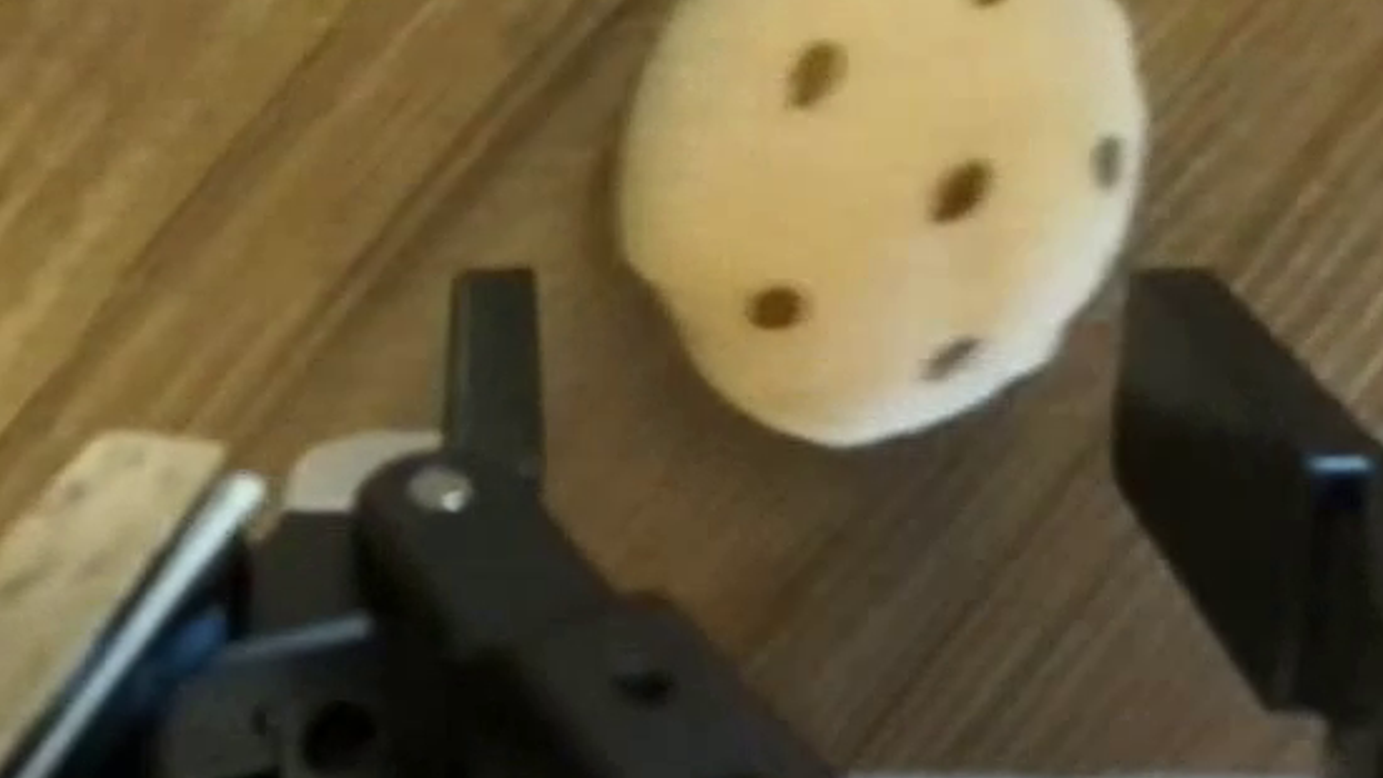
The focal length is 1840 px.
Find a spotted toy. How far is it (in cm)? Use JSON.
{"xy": [889, 151], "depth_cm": 16.8}
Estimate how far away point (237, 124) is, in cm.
18.1
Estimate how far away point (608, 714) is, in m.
0.093
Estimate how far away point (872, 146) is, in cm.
16.8
